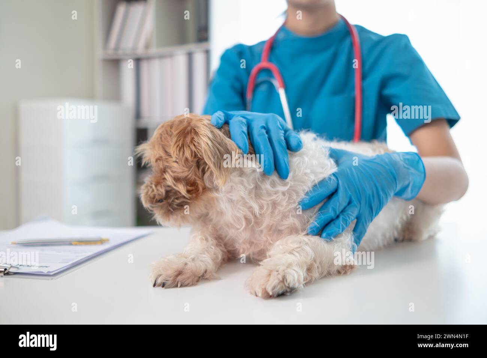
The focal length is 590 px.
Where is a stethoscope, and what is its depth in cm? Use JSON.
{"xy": [281, 85], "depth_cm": 119.3}
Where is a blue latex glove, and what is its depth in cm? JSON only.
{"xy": [362, 190], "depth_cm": 90.8}
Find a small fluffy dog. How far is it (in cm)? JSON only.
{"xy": [254, 209], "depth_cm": 85.8}
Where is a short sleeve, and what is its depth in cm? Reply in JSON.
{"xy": [413, 88], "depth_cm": 114.0}
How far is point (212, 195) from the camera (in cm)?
86.4
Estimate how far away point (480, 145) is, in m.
1.67
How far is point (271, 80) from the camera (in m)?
1.24
